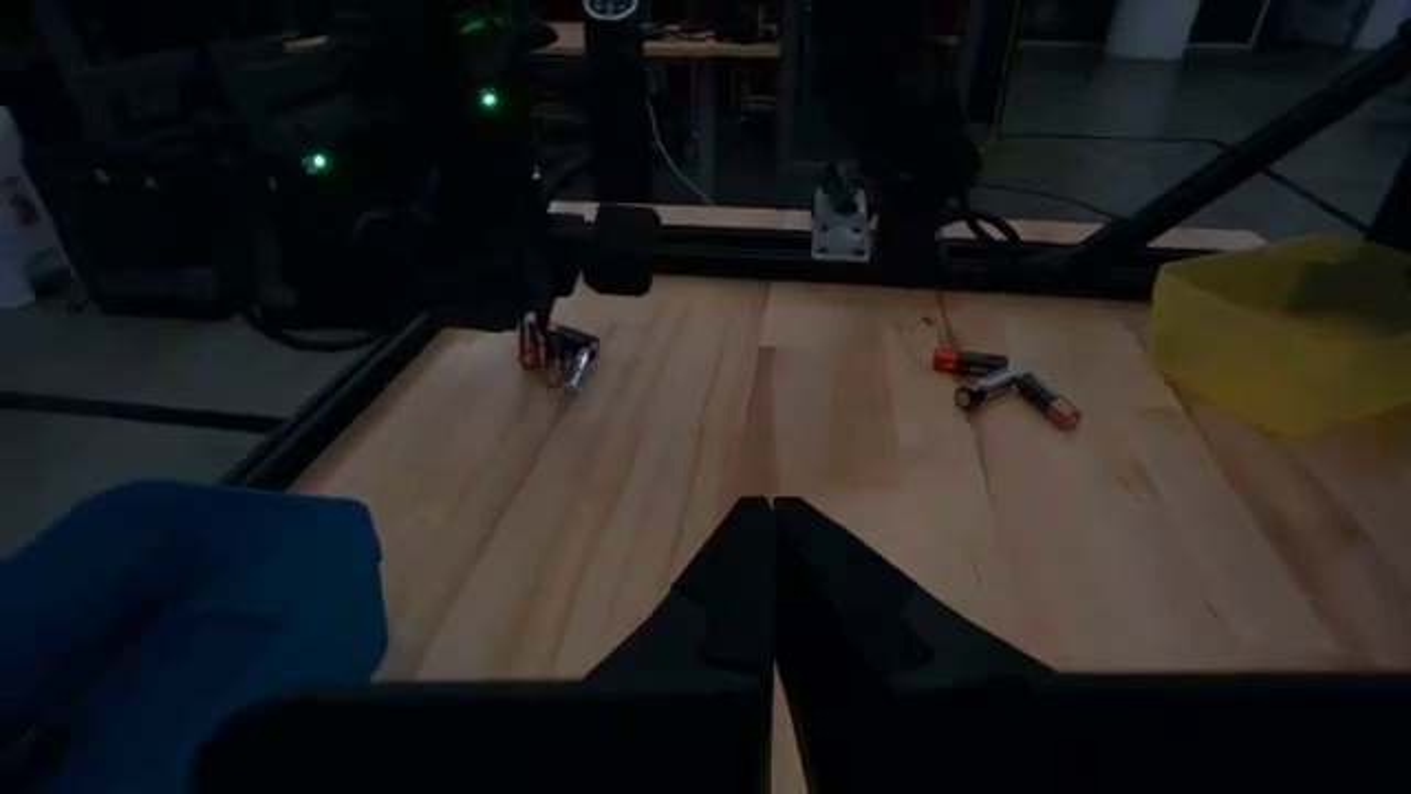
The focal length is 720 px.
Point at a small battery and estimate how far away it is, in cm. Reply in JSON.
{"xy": [1037, 393], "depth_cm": 45.2}
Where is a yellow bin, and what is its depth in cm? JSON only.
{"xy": [1326, 351], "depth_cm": 41.6}
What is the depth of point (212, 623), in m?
0.314
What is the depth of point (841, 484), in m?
0.395
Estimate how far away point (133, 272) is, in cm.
239.7
